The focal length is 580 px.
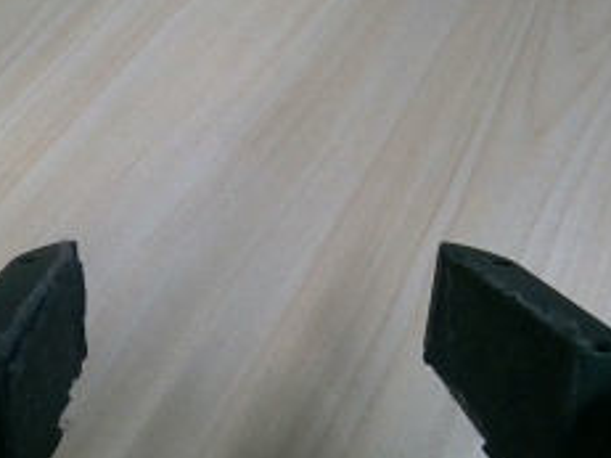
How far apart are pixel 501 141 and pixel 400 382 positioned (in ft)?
0.266

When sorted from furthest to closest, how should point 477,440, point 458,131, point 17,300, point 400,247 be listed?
1. point 458,131
2. point 400,247
3. point 477,440
4. point 17,300

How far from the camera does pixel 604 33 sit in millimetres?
209

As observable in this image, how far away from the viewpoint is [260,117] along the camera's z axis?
17.4cm

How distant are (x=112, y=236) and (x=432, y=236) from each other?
3.38 inches

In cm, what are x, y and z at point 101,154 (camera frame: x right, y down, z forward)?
(-5.9, -2.2, 16.0)

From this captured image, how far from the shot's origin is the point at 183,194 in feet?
0.517

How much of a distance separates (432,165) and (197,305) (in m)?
0.079

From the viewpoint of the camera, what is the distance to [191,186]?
0.159m

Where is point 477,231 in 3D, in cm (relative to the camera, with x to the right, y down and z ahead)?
(4.5, 0.1, 16.4)

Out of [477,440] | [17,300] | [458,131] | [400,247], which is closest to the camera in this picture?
[17,300]

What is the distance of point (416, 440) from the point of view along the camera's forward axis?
13.5 cm

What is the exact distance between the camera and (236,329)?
141 mm

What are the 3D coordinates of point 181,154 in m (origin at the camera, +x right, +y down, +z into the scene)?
(-0.036, -0.022, 0.164)

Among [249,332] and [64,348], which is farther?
[249,332]

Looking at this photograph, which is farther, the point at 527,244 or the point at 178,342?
the point at 527,244

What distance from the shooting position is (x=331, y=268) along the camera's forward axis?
153mm

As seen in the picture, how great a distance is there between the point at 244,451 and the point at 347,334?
0.038 m

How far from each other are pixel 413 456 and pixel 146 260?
3.13 inches

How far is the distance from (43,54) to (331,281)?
0.117 metres

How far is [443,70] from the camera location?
19.2 cm

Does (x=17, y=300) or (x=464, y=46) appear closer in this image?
(x=17, y=300)

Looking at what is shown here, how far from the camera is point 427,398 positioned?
14.0 centimetres
